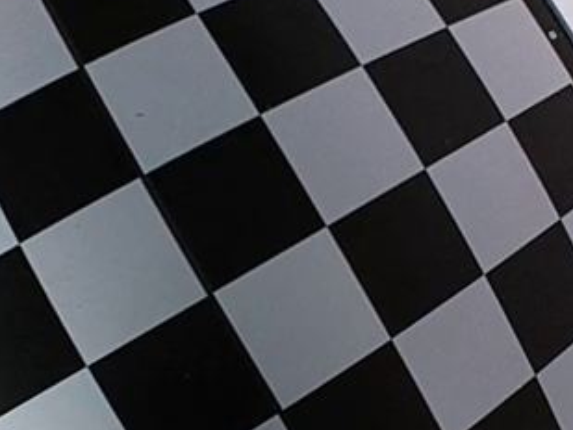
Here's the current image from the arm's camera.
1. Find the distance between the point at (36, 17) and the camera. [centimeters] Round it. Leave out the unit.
14
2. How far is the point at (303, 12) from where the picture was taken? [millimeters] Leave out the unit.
162
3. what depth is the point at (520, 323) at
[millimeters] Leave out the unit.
159
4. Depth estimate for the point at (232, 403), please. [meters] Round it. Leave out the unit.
0.14
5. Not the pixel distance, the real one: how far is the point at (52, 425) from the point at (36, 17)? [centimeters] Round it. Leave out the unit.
10
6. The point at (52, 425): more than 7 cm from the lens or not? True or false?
true
